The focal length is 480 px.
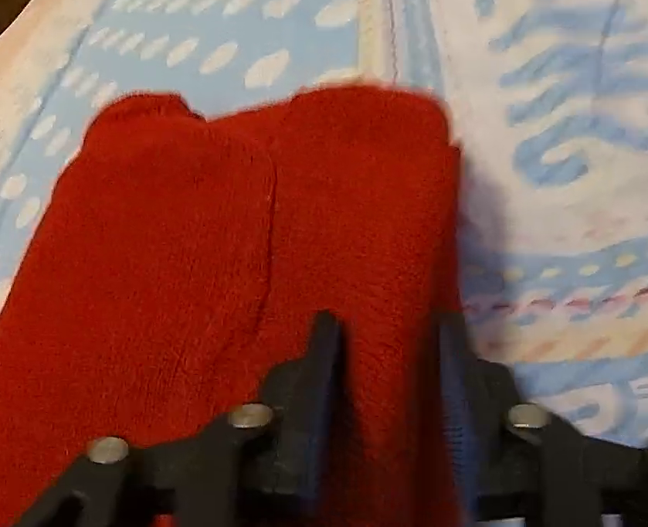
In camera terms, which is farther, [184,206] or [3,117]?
[3,117]

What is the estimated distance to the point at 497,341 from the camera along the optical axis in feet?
0.487

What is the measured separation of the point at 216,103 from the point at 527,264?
203 millimetres

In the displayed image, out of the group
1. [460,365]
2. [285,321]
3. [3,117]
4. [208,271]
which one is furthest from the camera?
[3,117]

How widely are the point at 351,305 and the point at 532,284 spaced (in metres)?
0.069

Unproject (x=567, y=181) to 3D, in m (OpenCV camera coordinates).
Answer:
(0.092, -0.030, 0.163)

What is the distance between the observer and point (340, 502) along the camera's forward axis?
0.096 meters

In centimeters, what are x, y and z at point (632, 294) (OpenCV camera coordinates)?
(10.1, 1.3, 13.4)

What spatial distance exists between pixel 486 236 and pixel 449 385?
0.289ft

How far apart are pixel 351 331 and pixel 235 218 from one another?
0.066 meters

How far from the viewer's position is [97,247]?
0.608ft

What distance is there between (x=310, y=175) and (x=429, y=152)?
0.041 meters

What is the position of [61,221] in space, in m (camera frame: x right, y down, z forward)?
(-0.127, -0.016, 0.203)

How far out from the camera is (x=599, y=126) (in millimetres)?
166

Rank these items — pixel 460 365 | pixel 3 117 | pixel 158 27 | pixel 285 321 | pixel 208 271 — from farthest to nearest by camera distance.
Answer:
pixel 3 117 > pixel 158 27 > pixel 208 271 > pixel 285 321 > pixel 460 365

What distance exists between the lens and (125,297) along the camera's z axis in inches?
6.51

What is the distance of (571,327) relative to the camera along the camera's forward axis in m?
0.139

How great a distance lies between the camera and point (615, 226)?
147 millimetres

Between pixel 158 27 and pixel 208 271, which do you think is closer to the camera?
pixel 208 271

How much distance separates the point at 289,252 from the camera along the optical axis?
5.72 inches

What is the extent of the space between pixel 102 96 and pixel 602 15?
380 mm

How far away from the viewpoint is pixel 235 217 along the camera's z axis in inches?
6.41

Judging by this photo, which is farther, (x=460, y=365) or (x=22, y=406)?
(x=22, y=406)
